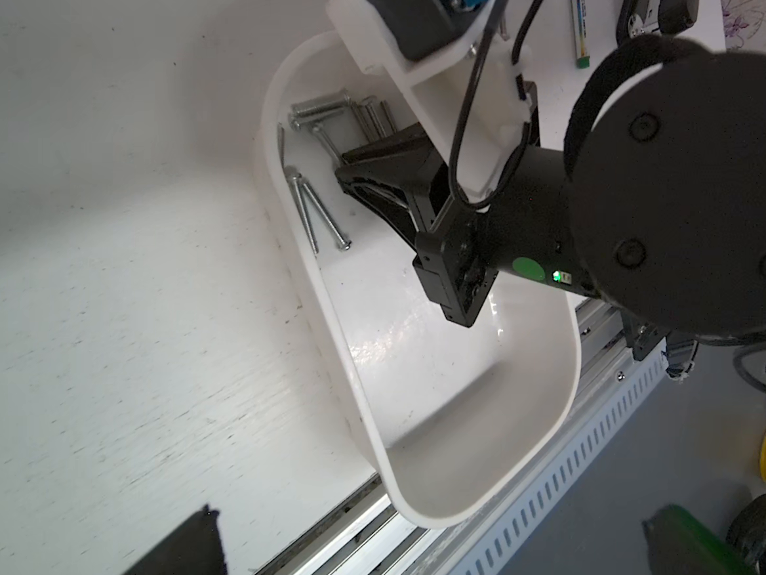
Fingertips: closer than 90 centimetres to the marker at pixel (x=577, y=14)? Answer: Yes
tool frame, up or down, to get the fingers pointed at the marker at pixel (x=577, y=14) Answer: Up
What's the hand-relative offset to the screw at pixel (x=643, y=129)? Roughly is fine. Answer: 5 centimetres to the right, 7 centimetres up, 5 centimetres forward
